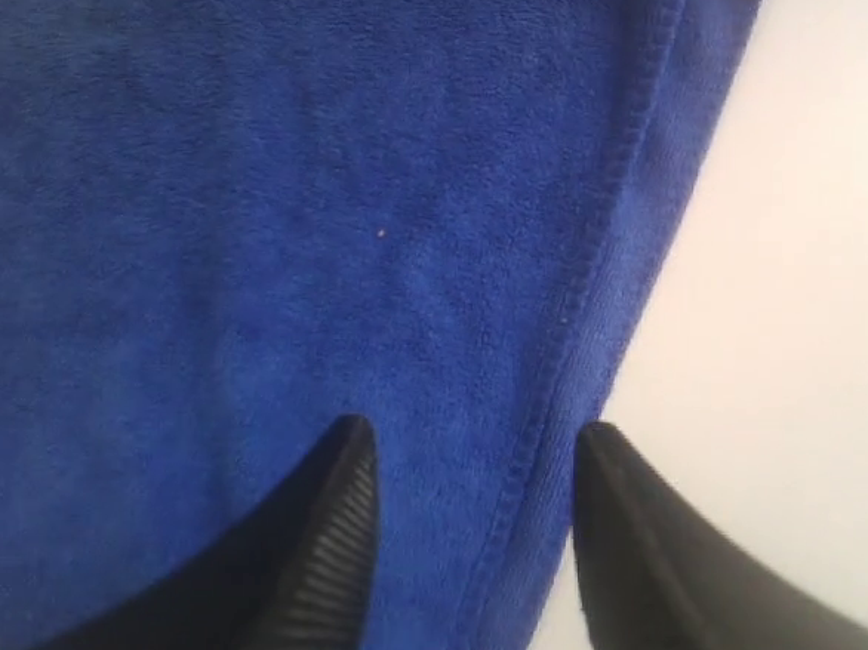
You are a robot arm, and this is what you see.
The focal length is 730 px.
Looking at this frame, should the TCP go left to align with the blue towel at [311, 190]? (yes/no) Yes.
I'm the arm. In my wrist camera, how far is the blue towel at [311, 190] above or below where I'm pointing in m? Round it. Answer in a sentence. For the arm to point straight at the blue towel at [311, 190], its up/down shift in the gripper's own frame is 0.02 m up.
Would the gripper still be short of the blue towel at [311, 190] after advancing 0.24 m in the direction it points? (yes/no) No.
